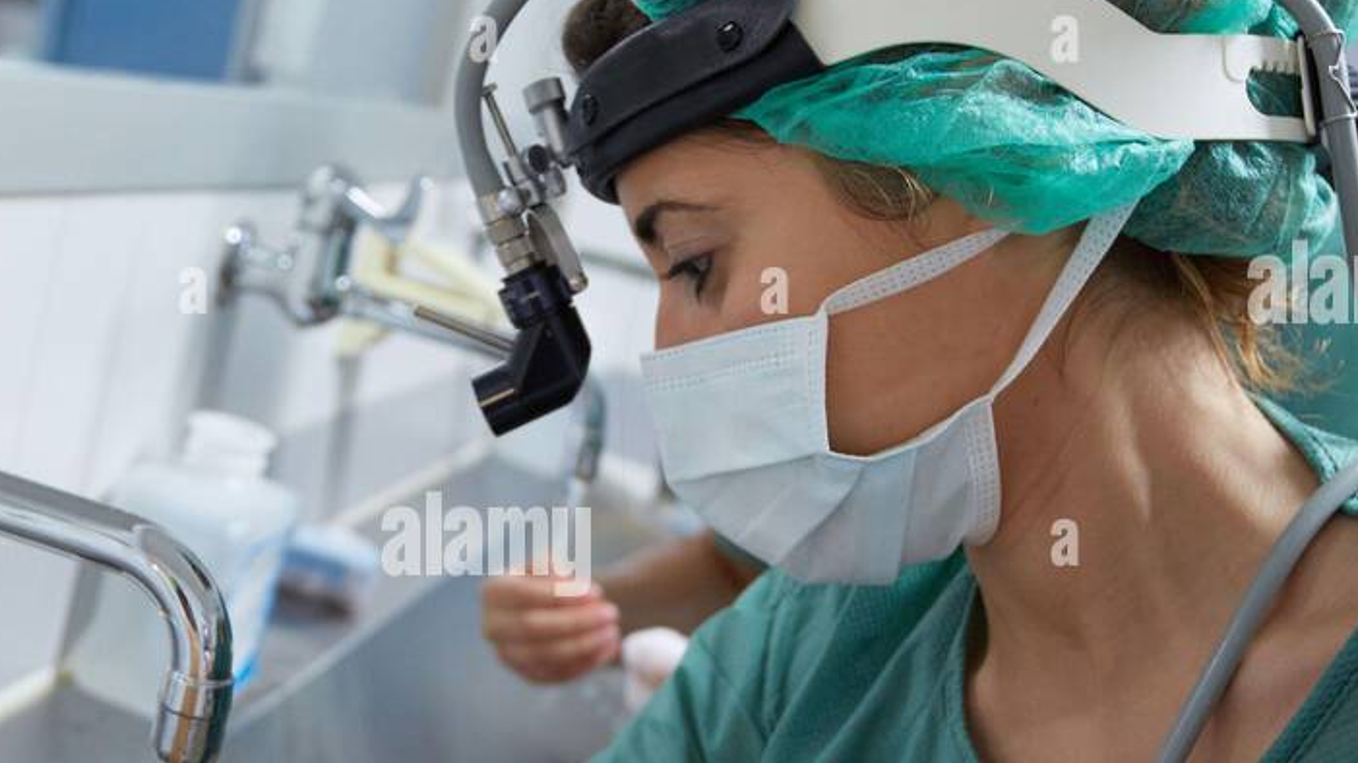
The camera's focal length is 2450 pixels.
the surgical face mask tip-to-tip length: 18.7 centimetres
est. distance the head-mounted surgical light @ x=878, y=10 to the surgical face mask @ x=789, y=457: 15.6 centimetres
